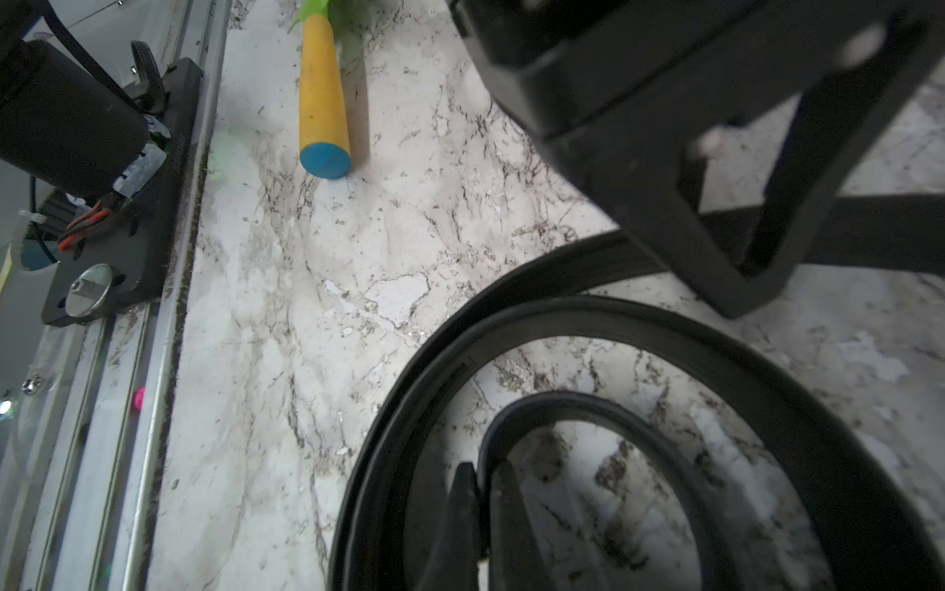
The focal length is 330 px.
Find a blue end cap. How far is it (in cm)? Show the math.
Location: (326, 161)
Endpoints: (325, 142), (325, 178)
Apparent span = 178 - 142 = 36 px
True span ≈ 1.8 cm
Distance from the camera = focal length · true span / apparent span = 330 · 1.8 / 36 = 16.5 cm
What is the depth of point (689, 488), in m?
0.096
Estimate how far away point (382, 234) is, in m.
0.167
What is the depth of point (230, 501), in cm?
13.6
